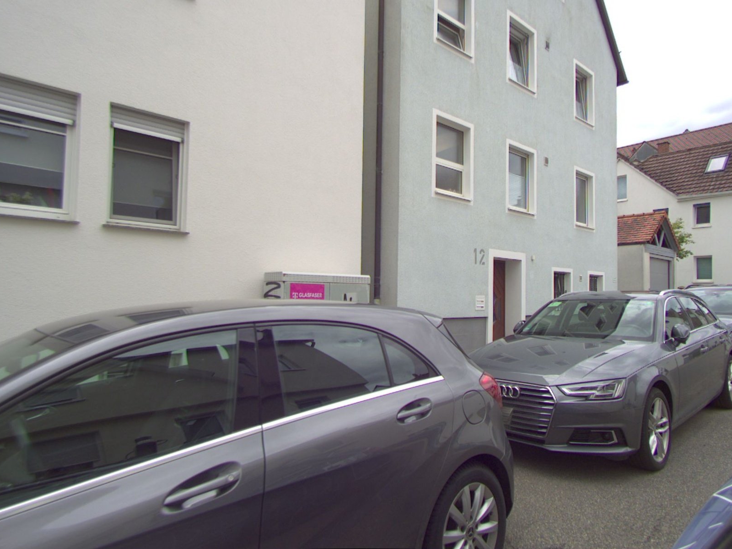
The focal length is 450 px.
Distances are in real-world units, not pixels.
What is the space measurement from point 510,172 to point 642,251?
777 centimetres

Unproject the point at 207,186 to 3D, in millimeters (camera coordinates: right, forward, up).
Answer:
(-1935, 5499, 1034)

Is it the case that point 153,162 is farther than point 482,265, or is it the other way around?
point 482,265

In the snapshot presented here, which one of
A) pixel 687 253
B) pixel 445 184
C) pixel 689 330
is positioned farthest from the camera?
pixel 687 253

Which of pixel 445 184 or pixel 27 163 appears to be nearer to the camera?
pixel 27 163

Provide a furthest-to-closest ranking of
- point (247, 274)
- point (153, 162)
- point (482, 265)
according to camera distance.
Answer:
1. point (482, 265)
2. point (247, 274)
3. point (153, 162)

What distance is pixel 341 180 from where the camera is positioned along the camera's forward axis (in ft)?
22.5

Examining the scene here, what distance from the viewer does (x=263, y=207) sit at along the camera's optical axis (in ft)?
19.6

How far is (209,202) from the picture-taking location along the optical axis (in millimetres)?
5520

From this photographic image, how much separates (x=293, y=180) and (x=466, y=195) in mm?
3809

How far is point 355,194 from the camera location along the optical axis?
8.54 m

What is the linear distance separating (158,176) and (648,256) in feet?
49.8

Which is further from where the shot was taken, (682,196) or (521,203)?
(682,196)

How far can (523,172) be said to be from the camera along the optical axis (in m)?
10.6

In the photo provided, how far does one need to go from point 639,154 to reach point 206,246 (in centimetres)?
3063

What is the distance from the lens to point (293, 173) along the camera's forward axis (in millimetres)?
6301

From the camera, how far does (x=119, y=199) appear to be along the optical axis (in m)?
5.04

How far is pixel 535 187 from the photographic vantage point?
10419mm

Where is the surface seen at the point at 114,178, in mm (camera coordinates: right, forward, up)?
(-2818, 5055, 1040)

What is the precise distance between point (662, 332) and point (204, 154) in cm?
528

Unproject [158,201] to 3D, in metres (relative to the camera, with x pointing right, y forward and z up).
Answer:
(-2.46, 5.34, 0.83)

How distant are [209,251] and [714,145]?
28.4 m

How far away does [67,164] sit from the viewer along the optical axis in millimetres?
4697
